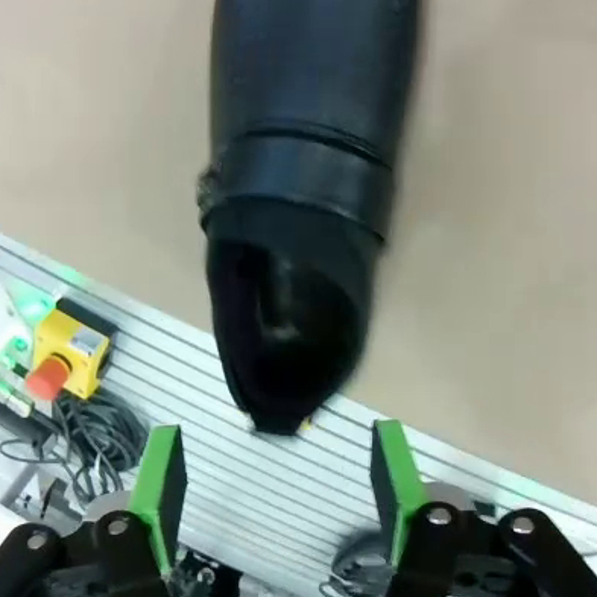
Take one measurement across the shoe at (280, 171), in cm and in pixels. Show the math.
Real size ≈ 6.9 cm
Opposite edges: (207, 165), (393, 181)
Apparent size = sqrt((393 - 207)^2 + (181 - 165)^2) = 187 px
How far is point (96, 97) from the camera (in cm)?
28.5
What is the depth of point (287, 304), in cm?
22.5
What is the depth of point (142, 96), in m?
0.276
